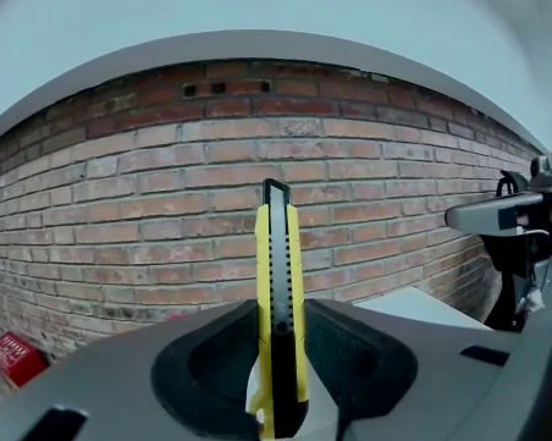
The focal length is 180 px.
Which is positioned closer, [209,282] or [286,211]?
[286,211]

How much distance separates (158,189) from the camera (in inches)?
15.48

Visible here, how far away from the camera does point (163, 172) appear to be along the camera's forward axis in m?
0.39

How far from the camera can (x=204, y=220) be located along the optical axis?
416 millimetres

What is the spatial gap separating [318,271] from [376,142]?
0.40m

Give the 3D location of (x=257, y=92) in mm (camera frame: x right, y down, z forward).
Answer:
(-48, -321, 400)

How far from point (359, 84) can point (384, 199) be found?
1.133 ft

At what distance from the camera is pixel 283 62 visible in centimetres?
39.8

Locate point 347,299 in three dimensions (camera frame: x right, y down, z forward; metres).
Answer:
(0.205, 0.231, 0.491)

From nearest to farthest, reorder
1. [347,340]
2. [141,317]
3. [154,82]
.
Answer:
[347,340] → [154,82] → [141,317]

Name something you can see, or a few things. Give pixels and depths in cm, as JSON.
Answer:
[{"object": "knife", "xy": [276, 291], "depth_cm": 10.4}]

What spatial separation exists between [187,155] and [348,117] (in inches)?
16.89

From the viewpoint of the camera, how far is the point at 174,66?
358 mm

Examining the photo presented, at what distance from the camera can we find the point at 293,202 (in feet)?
1.45

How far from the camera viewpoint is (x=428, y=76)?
1.162ft

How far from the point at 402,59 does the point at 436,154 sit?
34.6cm

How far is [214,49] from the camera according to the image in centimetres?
29.8

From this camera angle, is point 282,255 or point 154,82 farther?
point 154,82
